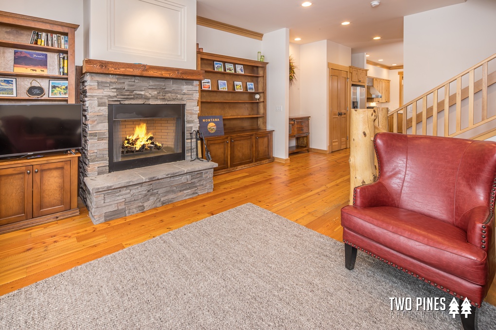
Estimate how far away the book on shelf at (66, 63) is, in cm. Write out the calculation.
Edge pixels: (65, 54), (65, 75)
Real size ≈ 25.1 cm
Size in the image = 75 − 54 = 21 px
Focal length ≈ 270 px
Distance = focal length × real size ÷ size in the image = 270 × 25.1 ÷ 21 = 322.7 cm
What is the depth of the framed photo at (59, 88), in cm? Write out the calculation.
Edge pixels: (48, 89), (68, 89)
Real size ≈ 23.7 cm
Size in the image = 68 − 48 = 20 px
Distance = focal length × real size ÷ size in the image = 270 × 23.7 ÷ 20 = 319.9 cm
